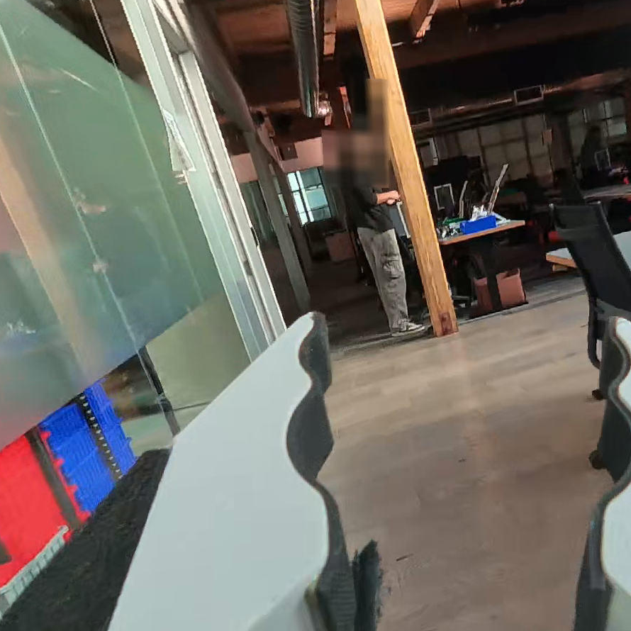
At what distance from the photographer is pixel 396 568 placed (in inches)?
71.06

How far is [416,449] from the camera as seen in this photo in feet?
8.708

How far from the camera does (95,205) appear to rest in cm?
176.8

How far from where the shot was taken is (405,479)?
2.399 m

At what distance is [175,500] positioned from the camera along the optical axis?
0.284 feet

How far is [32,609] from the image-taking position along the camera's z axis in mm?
74

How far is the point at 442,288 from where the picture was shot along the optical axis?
14.848 feet

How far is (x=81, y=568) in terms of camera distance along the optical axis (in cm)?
7.8
